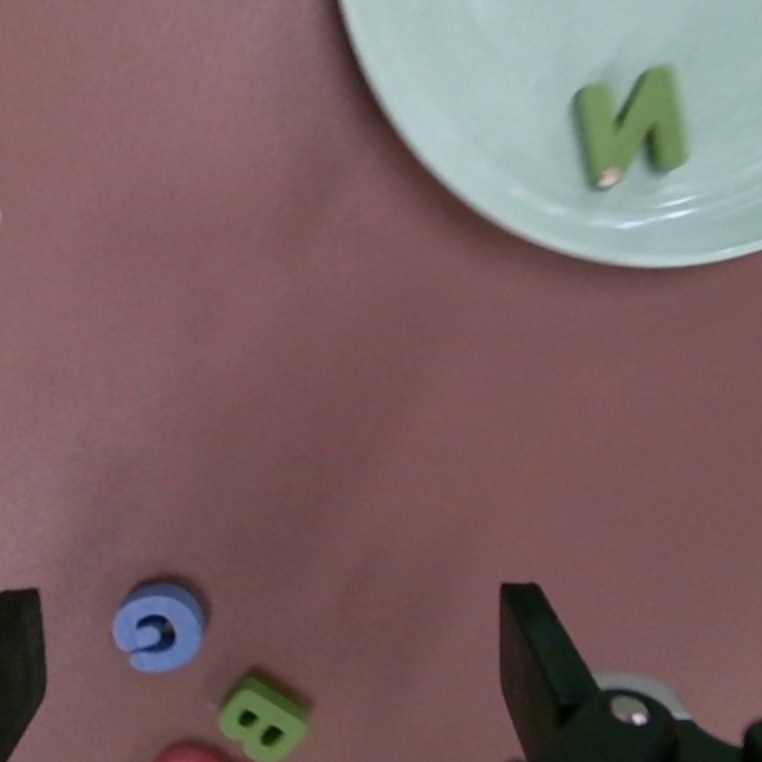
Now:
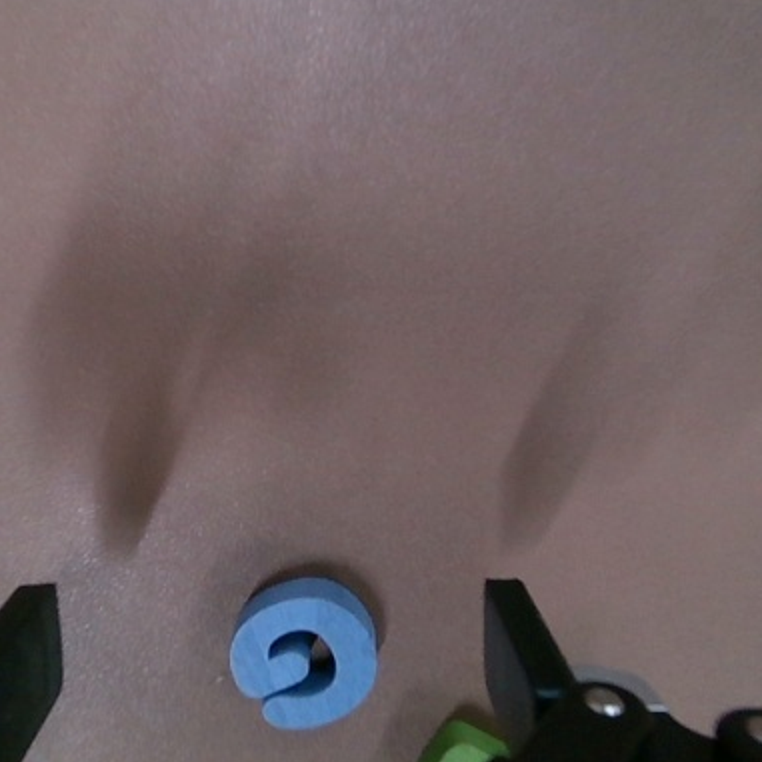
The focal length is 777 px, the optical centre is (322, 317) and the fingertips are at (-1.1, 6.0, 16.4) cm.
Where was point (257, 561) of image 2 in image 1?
[135, 570]
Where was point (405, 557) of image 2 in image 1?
[228, 575]
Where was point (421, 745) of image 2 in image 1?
[225, 688]
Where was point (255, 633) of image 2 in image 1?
[129, 613]
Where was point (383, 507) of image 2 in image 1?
[215, 546]
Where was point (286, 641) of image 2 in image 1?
[147, 620]
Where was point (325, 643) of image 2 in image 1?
[170, 623]
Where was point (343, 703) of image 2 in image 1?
[178, 659]
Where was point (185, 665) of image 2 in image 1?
[85, 627]
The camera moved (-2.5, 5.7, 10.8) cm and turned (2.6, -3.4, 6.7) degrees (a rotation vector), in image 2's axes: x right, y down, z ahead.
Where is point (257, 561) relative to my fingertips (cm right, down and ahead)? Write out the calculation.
Match in image 1: (135, 570)
Lens distortion: small
Corrected for the turn = (135, 570) rotated by (-2.6, 3.4, -6.7) degrees = (213, 624)
Parallax in y = 624 - 561 = 63 px
Pixels from centre = 624 - 317 = 307 px
Depth = (focal length * move down - pixels from centre * move ahead) / parallax = (777 * 5.7 - 307 * 10.8) / 63 = (4428.9 - 3315.6) / 63 = 1113.3 / 63 = 17.7 cm
Right of the camera = (x - centre x) * depth / focal length = (257 - 322) * 17.7 / 777 = -1.5 cm
Down from the camera = (y - centre y) * depth / focal length = (561 - 317) * 17.7 / 777 = 5.6 cm
Offset = (right, down, depth) - fingertips = (-1.5, 5.6, 17.7) - (-1.1, 6.0, 16.4) = (-0.4, -0.4, 1.3) cm
Is that point where the fingertips would close? maybe
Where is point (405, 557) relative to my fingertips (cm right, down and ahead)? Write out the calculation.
Match in image 1: (228, 575)
Lens distortion: small
Corrected for the turn = (228, 575) rotated by (-2.6, 3.4, -6.7) degrees = (306, 620)
Parallax in x = 306 - 405 = -99 px
Pixels from centre = 306 - 322 = -16 px
Depth = (focal length * move right - pixels from centre * move ahead) / parallax = (777 * (-2.5) - (-16) * 10.8) / (-99) = (-1942.5 - (-172.8)) / (-99) = -1769.7 / (-99) = 17.9 cm
Right of the camera = (x - centre x) * depth / focal length = (405 - 322) * 17.9 / 777 = 1.9 cm
Down from the camera = (y - centre y) * depth / focal length = (557 - 317) * 17.9 / 777 = 5.5 cm
Offset = (right, down, depth) - fingertips = (1.9, 5.5, 17.9) - (-1.1, 6.0, 16.4) = (3.0, -0.5, 1.5) cm
Is that point where the fingertips would close? no
